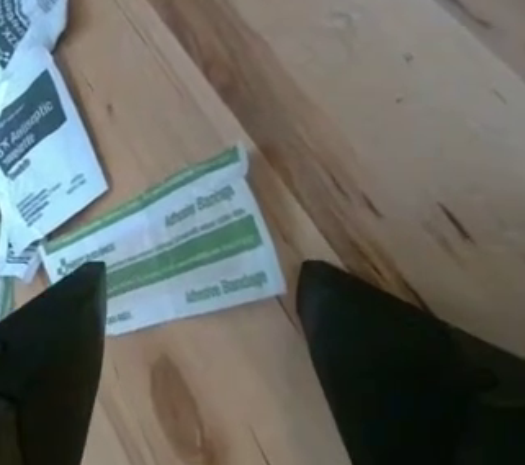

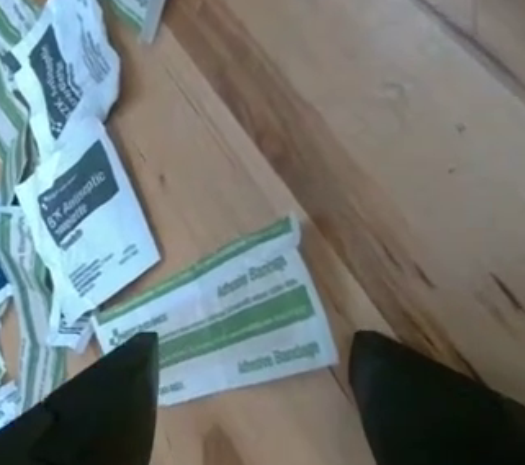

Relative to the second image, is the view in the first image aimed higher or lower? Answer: lower
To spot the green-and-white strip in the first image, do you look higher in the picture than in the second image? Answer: yes
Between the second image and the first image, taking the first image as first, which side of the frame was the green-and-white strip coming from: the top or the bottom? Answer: the top
